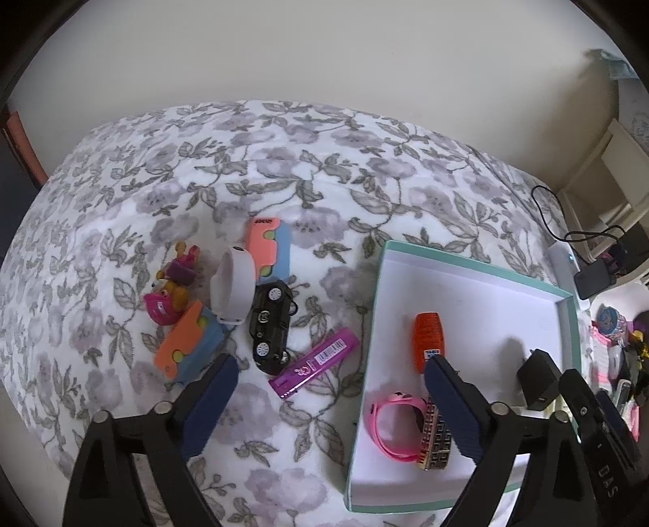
Estimate how far from the lens the spot at (235,268) is. Report lengths in cm. Roughly is fine. Number only.
18
Straight-line distance, the spot at (478,297) to the spot at (299,384)? Report lengths in cm. Roughly is fine. Number only.
20
What is the depth value of the spot at (331,104)? Report lengths in cm. Roughly is fine. Number only.
37
Check which of the spot at (478,297) and the spot at (331,394) is farther from the camera.
spot at (478,297)
